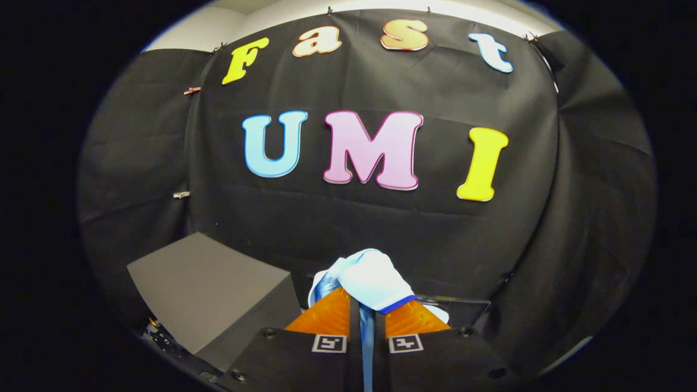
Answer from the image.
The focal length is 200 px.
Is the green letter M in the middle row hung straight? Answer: The M isn't green, it's pinkish purple.
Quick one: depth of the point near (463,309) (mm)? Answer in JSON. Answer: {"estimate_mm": 716}
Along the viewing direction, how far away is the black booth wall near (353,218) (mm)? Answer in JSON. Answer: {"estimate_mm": 761}
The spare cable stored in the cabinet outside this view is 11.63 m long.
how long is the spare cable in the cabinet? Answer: The spare cable is 11.63 m long.
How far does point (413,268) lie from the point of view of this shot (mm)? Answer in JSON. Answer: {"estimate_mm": 748}
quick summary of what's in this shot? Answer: A fisheye view from a gripper with orange fingers and a light blue and white cloth-like item at the fingers, facing a black backdrop with colourful letters spelling "Fast UMI" and a grey box at lower left.
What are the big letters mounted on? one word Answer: Curtain
